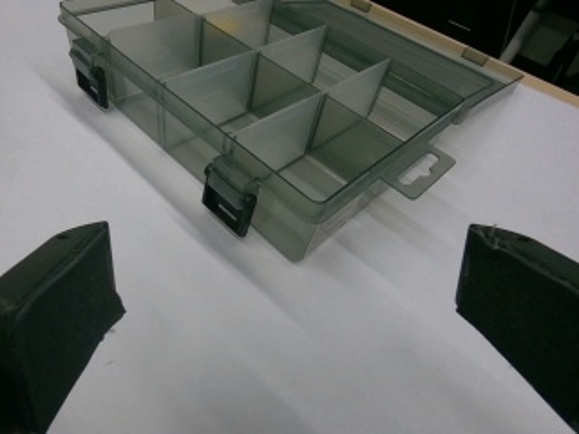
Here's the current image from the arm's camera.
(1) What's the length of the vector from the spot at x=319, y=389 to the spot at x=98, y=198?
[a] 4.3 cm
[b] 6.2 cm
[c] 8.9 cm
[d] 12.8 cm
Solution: [d] 12.8 cm
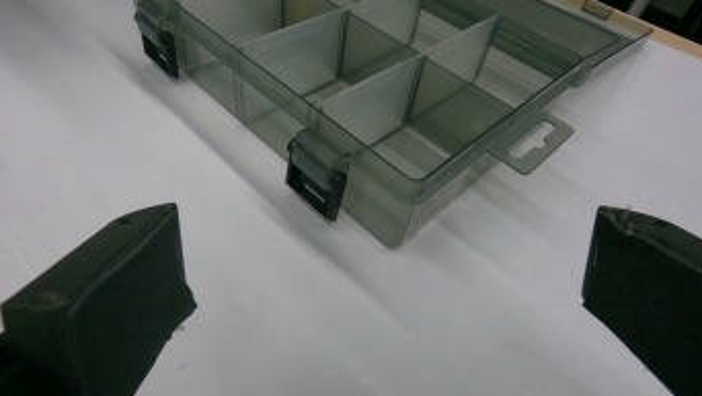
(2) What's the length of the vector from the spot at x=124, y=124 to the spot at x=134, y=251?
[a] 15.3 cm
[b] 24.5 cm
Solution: [a] 15.3 cm
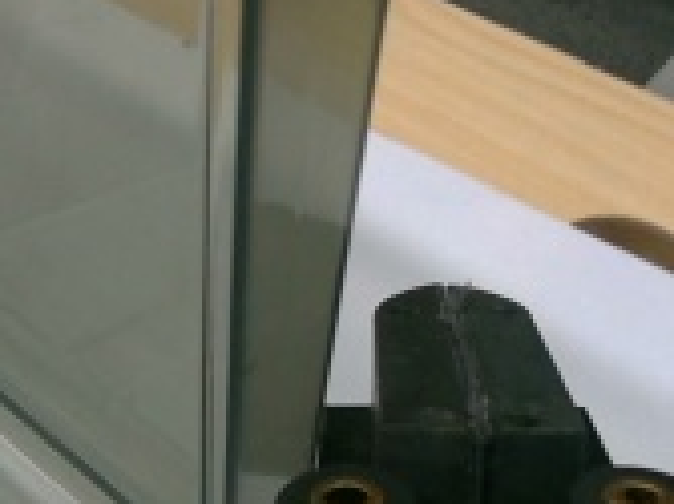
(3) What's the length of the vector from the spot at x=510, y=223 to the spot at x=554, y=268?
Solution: 1.7 cm
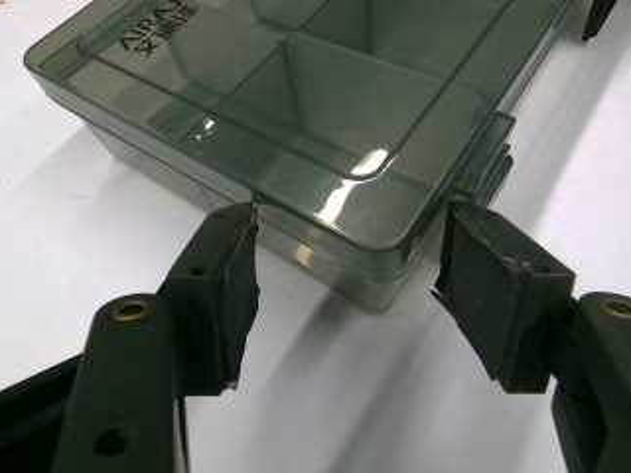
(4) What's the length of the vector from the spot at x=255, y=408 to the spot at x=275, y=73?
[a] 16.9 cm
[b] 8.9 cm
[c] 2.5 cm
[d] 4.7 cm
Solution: [b] 8.9 cm
